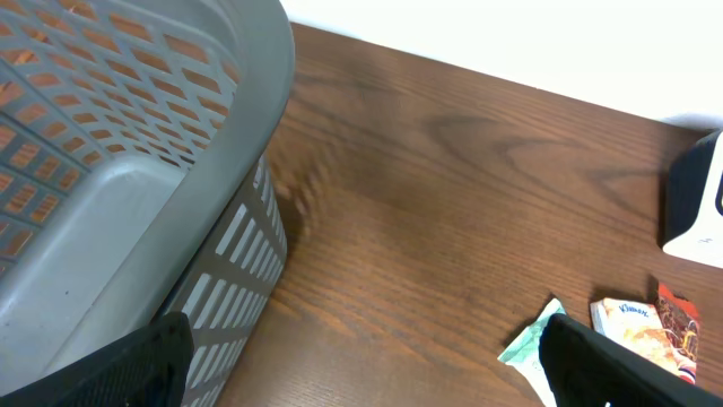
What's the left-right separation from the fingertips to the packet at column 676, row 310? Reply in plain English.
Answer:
Close to 29.9 centimeters to the right.
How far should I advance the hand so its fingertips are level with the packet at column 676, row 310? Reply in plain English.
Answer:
Something like 19.8 centimeters.
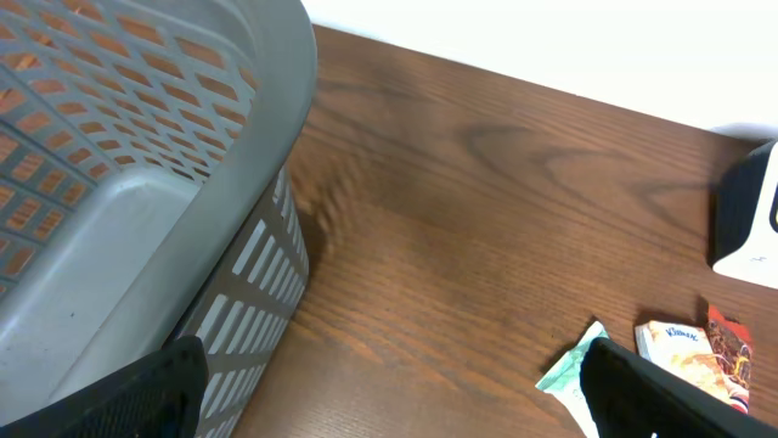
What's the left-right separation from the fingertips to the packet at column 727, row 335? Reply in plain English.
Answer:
Close to 29.9 centimeters to the right.
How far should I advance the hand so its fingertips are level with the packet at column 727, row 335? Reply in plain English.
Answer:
Something like 19.7 centimeters.
